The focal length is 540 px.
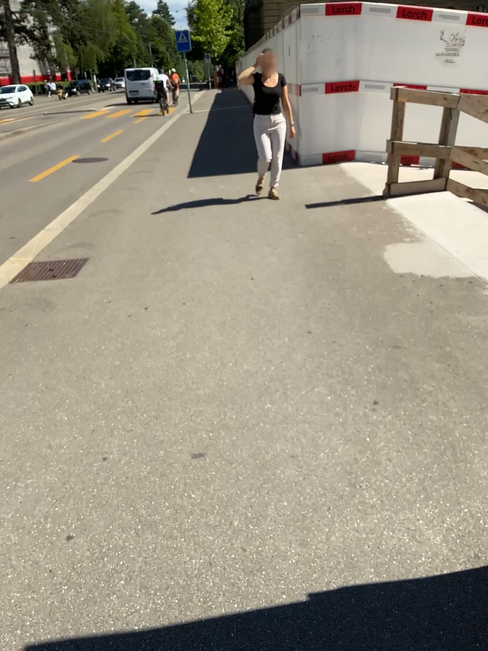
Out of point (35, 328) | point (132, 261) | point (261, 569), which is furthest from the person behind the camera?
point (132, 261)

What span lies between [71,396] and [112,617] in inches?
52.4

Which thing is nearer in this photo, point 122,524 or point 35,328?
point 122,524

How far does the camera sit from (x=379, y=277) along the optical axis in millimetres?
3824

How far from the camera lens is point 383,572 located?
64.5 inches

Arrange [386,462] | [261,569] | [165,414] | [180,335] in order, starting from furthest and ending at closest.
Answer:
[180,335], [165,414], [386,462], [261,569]

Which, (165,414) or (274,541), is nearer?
(274,541)

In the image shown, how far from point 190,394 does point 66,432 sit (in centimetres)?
59

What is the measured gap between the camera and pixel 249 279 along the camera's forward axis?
3.97 m

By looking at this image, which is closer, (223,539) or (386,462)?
(223,539)

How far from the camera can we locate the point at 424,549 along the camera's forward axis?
1700mm

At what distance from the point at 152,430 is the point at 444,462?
1.20m

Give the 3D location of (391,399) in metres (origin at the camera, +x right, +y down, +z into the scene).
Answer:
(0.66, 0.34, 2.45)

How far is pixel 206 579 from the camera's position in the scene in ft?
5.41

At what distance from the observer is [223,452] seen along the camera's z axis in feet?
7.21

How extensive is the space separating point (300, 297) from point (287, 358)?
834mm

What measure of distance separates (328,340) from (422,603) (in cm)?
163

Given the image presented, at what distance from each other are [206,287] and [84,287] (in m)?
0.96

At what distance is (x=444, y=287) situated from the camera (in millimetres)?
3562

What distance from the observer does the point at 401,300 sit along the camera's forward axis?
3.43 metres

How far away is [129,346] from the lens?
314cm

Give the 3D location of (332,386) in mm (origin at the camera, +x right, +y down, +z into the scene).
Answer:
(420, 300, 2588)

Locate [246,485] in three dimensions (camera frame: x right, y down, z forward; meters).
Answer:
(0.01, 0.60, 2.02)
